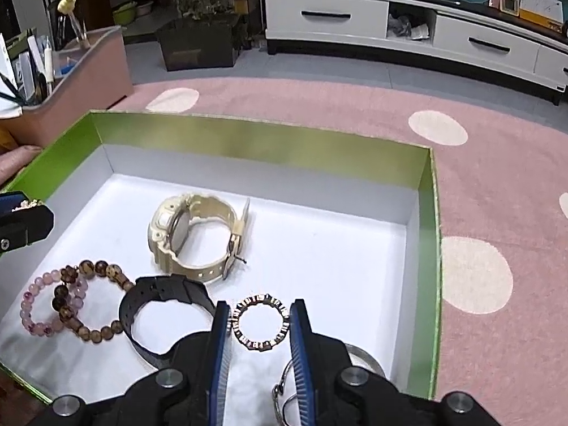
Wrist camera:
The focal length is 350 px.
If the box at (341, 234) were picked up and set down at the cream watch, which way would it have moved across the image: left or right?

Left

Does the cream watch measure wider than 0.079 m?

No

